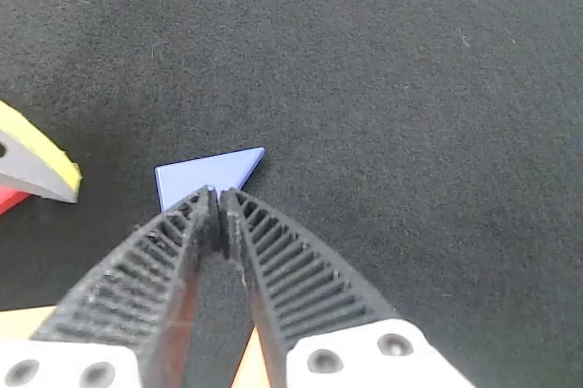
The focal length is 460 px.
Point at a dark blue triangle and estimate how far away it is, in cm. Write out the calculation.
Pixel: (215, 169)
Edge pixels: (157, 188), (253, 170)
Size in the image = √((253 - 157)² + (188 - 170)²) = 98 px
Actual size ≈ 4.0 cm
Depth = focal length · actual size / size in the image = 460 · 4.0 / 98 = 18.8 cm
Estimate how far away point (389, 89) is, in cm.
22.4
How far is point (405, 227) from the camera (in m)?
0.20
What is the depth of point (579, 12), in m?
0.26
